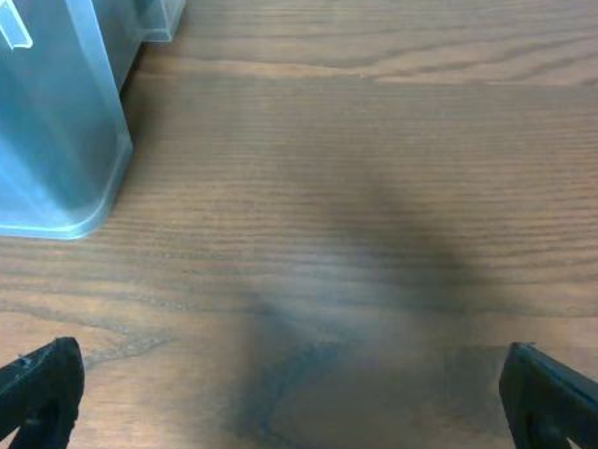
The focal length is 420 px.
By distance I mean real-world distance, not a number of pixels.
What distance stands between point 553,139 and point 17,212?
0.300m

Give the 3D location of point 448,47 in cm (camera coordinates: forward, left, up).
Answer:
(31.0, -11.0, 13.0)

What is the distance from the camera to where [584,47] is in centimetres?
31.4

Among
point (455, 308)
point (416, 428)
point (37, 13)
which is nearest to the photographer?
point (37, 13)

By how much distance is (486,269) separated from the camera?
216 mm

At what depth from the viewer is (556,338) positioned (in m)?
0.198

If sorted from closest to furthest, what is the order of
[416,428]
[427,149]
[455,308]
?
[416,428] < [455,308] < [427,149]

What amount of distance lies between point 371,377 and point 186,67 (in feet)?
0.766

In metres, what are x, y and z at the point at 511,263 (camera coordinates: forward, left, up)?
(0.218, -0.109, -0.020)

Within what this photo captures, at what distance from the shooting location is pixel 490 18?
329 mm

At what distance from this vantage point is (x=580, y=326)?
201mm

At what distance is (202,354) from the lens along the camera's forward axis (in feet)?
0.623

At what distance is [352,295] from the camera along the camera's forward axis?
207 mm

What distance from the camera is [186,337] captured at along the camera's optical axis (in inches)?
7.63

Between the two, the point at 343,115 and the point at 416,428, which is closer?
the point at 416,428

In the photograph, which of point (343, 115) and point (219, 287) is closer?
point (219, 287)

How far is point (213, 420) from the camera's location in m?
0.176

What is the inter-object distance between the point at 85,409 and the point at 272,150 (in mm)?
163

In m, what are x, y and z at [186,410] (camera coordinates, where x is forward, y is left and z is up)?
(0.178, 0.047, -0.078)

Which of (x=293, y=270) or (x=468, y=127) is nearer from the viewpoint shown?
(x=293, y=270)

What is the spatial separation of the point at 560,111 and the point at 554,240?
0.104 metres

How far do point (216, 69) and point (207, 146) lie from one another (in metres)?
0.071
